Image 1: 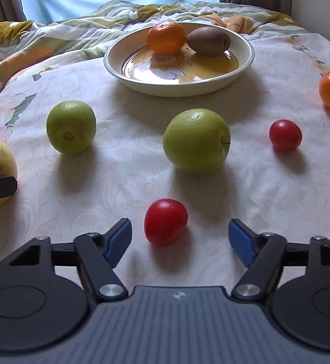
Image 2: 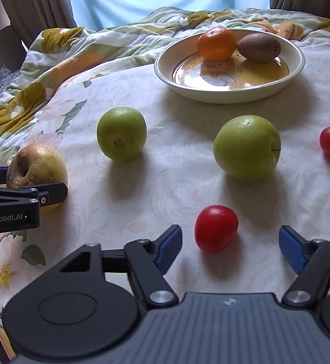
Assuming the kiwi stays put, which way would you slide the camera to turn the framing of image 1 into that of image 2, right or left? left
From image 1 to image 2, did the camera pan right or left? left
